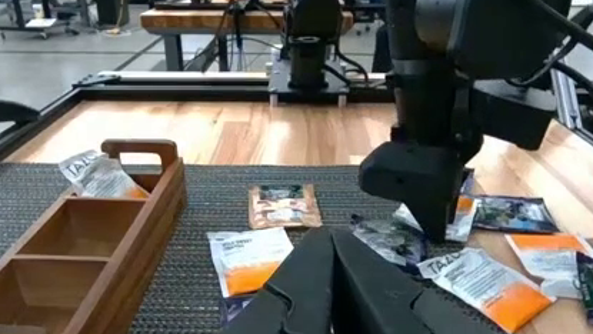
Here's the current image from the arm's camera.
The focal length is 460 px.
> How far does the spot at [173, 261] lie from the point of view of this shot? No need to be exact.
around 37 centimeters
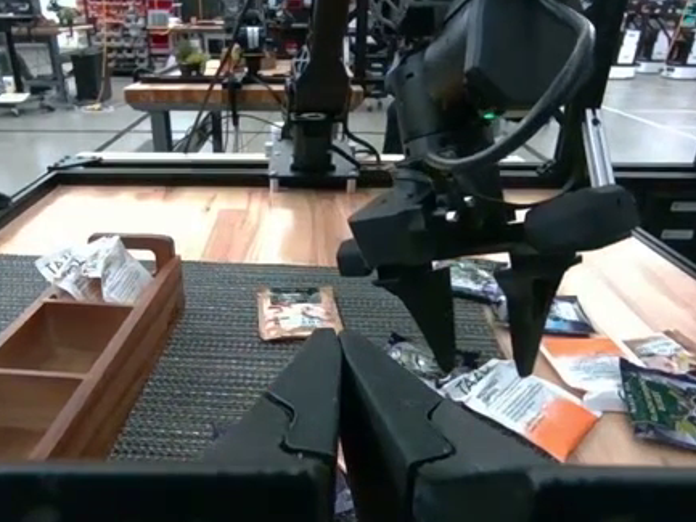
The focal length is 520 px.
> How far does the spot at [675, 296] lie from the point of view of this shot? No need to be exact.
around 50 centimeters
